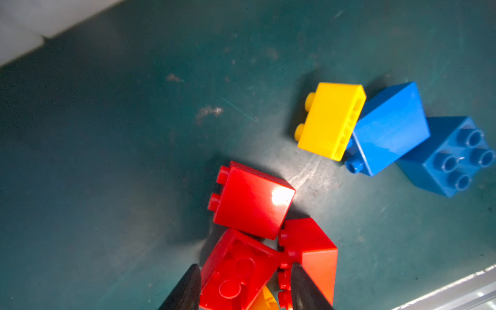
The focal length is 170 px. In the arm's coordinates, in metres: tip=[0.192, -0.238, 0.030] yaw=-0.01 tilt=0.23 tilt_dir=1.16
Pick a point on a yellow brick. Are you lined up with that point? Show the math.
Yellow brick: pixel (334, 105)
Going straight down, the gripper lands at: (242, 262)
Error right in the picture ≈ 0.044 m
Error up in the picture ≈ 0.078 m
Picture right, in the arm's axes = (cos(yaw), sin(yaw)) = (cos(-0.01), sin(-0.01)) = (1.000, -0.010)
Picture up, in the arm's axes = (-sin(yaw), cos(yaw)) = (0.010, 1.000)
Move = error right · picture right + error up · picture up = 0.044 · (1.000, -0.010) + 0.078 · (0.010, 1.000) = (0.045, 0.078) m
Target = tip + move = (0.192, -0.238) + (0.045, 0.078) = (0.237, -0.160) m
Distance to move = √(0.045² + 0.078²) = 0.090 m
Lined up (within 0.02 m)? 0.090 ≥ 0.02, so no
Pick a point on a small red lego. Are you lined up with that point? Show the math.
Small red lego: pixel (250, 207)
Going straight down, the gripper lands at: (242, 262)
Error right in the picture ≈ 0.006 m
Error up in the picture ≈ 0.028 m
Picture right, in the arm's axes = (cos(yaw), sin(yaw)) = (cos(-0.01), sin(-0.01)) = (1.000, -0.010)
Picture up, in the arm's axes = (-sin(yaw), cos(yaw)) = (0.010, 1.000)
Move = error right · picture right + error up · picture up = 0.006 · (1.000, -0.010) + 0.028 · (0.010, 1.000) = (0.006, 0.028) m
Target = tip + move = (0.192, -0.238) + (0.006, 0.028) = (0.198, -0.210) m
Distance to move = √(0.006² + 0.028²) = 0.029 m
Lined up (within 0.02 m)? 0.029 ≥ 0.02, so no
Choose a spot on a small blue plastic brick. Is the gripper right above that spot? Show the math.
Small blue plastic brick: pixel (440, 166)
Going straight down, the gripper lands at: (242, 262)
Error right in the picture ≈ 0.107 m
Error up in the picture ≈ 0.049 m
Picture right, in the arm's axes = (cos(yaw), sin(yaw)) = (cos(-0.01), sin(-0.01)) = (1.000, -0.010)
Picture up, in the arm's axes = (-sin(yaw), cos(yaw)) = (0.010, 1.000)
Move = error right · picture right + error up · picture up = 0.107 · (1.000, -0.010) + 0.049 · (0.010, 1.000) = (0.107, 0.048) m
Target = tip + move = (0.192, -0.238) + (0.107, 0.048) = (0.299, -0.190) m
Distance to move = √(0.107² + 0.048²) = 0.117 m
Lined up (within 0.02 m)? 0.117 ≥ 0.02, so no
